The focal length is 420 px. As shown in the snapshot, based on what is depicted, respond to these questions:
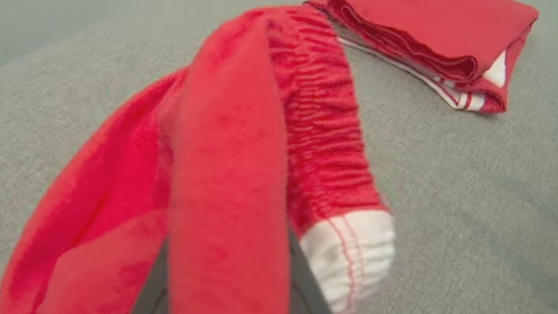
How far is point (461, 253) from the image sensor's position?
0.238 metres

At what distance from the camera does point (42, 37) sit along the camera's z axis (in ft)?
1.954

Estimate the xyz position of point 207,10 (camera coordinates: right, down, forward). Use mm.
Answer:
(-64, -131, 366)

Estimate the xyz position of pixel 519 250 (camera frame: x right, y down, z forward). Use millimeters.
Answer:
(137, 54, 252)

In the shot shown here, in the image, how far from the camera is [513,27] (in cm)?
38.3

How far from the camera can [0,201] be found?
0.191 metres

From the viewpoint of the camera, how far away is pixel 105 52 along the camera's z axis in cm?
29.3

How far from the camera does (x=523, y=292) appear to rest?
0.233 metres

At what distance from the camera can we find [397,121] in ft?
0.981

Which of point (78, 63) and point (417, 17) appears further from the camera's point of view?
point (417, 17)

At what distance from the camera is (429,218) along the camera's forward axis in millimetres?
248

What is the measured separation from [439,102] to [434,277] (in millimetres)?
150

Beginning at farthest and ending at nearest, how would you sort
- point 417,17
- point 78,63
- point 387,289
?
1. point 417,17
2. point 78,63
3. point 387,289

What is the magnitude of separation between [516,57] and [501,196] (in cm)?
17.4

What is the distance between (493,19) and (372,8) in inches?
4.60

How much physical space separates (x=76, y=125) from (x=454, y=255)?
0.228 meters

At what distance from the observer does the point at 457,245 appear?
241 millimetres

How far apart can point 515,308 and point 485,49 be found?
0.636ft

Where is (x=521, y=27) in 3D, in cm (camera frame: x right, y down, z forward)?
(21.0, -11.3, 39.1)

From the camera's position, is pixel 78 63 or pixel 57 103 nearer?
pixel 57 103

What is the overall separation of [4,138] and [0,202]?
0.150ft

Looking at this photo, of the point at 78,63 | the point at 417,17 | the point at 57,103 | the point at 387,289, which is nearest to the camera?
the point at 387,289
